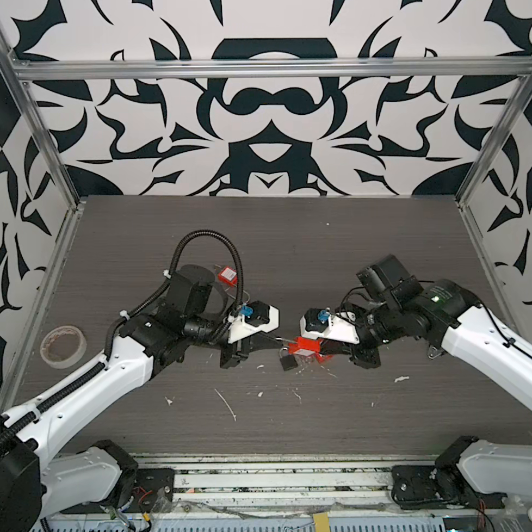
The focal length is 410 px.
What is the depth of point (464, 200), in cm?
127.5
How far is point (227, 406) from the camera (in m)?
0.857
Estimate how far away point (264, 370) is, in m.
0.909
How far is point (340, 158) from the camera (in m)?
1.191
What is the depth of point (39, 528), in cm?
71.0
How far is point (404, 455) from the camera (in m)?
0.803
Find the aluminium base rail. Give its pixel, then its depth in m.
(161, 506), 0.732 m
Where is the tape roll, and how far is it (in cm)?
(82, 343), 92.7 cm
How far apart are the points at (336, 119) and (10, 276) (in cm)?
90.4
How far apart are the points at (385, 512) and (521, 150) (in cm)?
89.6
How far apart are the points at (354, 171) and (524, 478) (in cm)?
86.7
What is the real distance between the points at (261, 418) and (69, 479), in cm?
40.9
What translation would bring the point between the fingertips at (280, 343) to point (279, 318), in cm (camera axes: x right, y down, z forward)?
-0.7, -6.1, -8.9
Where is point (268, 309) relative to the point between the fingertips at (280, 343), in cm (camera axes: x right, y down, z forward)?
-2.5, -7.5, -9.6
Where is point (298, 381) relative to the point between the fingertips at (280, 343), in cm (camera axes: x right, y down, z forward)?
5.0, 12.3, 16.3
